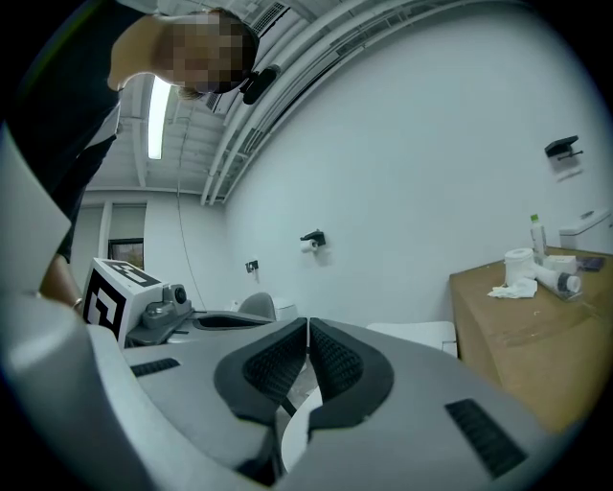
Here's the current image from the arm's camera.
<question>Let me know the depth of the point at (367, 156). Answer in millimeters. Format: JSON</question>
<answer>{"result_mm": 813}</answer>
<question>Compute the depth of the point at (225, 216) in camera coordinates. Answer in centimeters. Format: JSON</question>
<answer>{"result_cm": 271.5}</answer>
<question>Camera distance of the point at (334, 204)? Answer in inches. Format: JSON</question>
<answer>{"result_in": 39.8}</answer>
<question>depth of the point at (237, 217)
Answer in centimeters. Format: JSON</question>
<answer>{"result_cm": 226.0}</answer>
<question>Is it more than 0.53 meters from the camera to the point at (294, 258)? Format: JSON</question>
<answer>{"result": true}</answer>
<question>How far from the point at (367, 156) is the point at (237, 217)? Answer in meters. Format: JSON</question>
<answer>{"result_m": 2.140}</answer>
